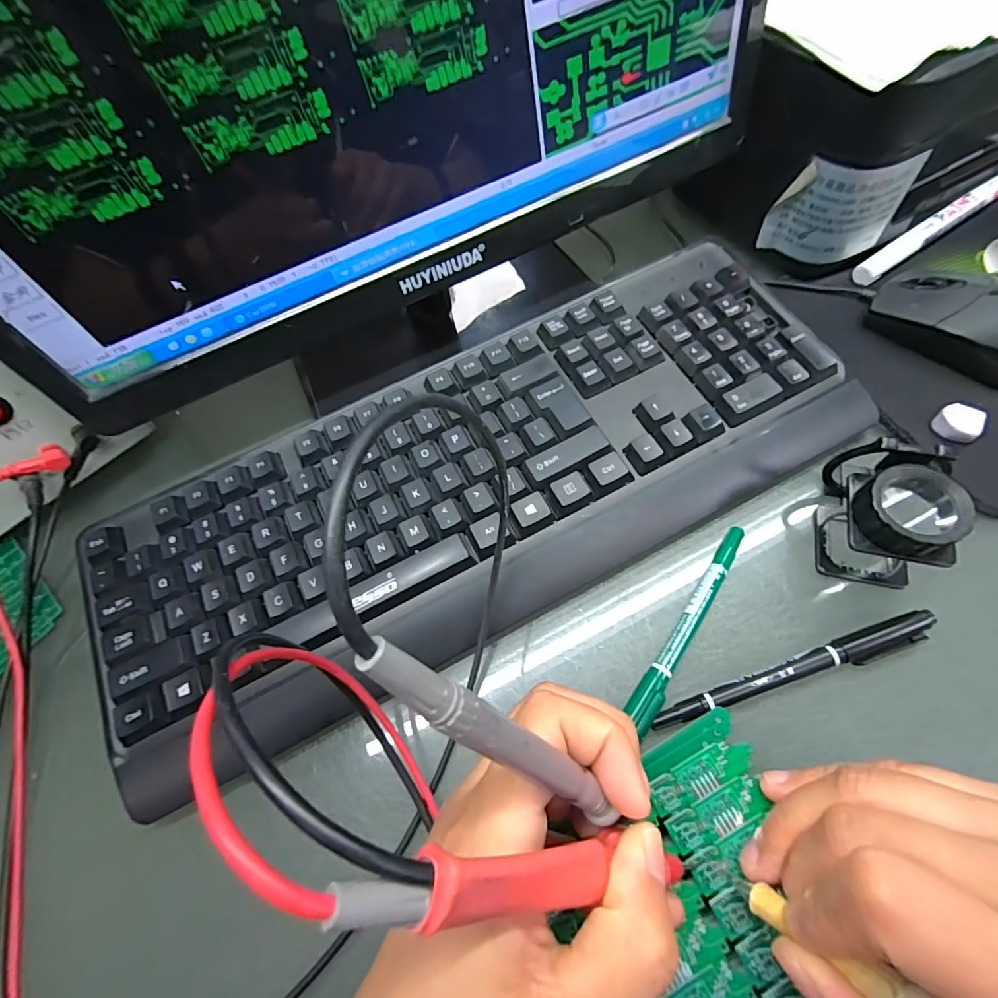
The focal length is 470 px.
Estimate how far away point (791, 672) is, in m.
0.211
